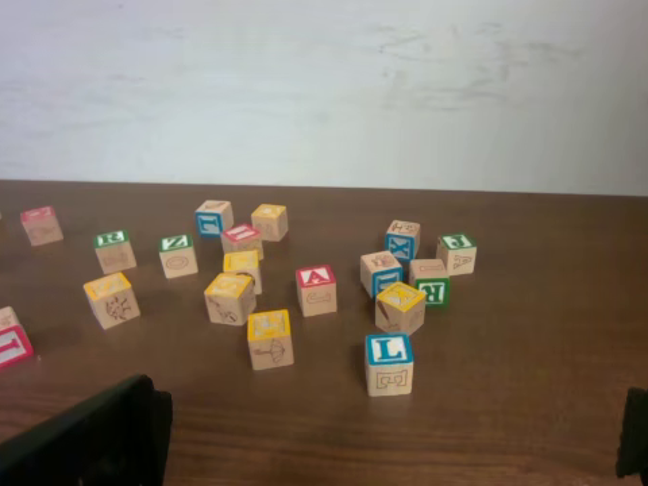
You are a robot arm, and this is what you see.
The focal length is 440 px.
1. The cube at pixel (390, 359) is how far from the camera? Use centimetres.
The camera is 29.4 centimetres from the cube at pixel (390, 359).
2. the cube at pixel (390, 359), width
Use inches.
The cube at pixel (390, 359): about 1.3 inches.
